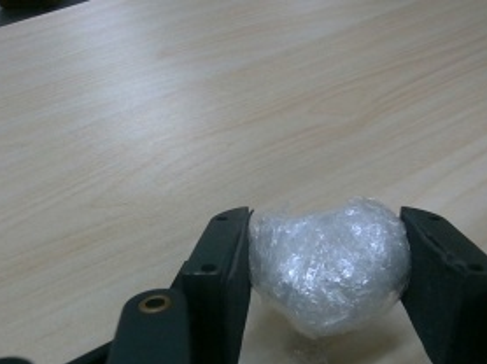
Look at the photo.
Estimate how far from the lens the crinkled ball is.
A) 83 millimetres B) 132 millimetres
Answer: A)
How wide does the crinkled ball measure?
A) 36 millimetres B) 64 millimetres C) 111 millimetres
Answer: A)
